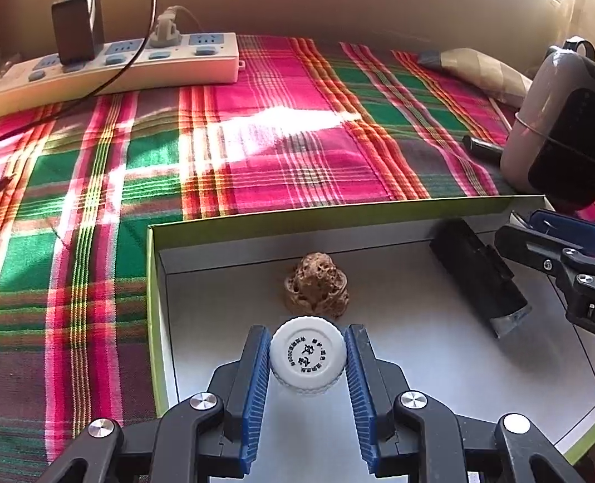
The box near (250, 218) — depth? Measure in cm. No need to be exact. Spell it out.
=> fourteen centimetres
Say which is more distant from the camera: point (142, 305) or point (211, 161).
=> point (211, 161)
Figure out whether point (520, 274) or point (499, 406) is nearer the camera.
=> point (499, 406)
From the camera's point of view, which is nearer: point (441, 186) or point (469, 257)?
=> point (469, 257)
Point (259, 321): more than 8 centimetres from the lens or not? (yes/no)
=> yes
